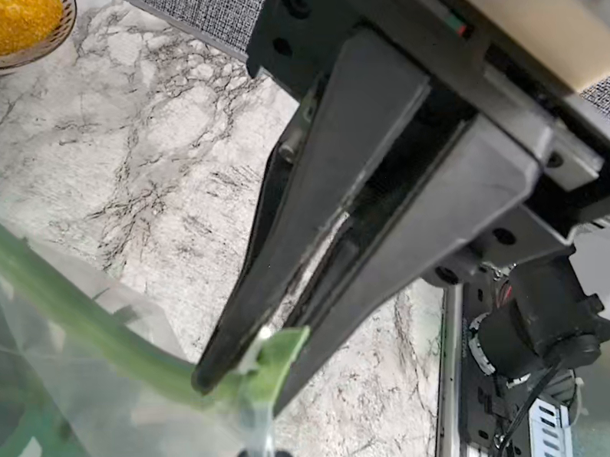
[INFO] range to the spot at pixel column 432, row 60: 4.6 in
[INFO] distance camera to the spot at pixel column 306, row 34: 4.9 in
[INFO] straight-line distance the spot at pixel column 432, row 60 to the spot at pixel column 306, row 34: 1.2 in
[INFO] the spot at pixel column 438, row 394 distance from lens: 20.4 in
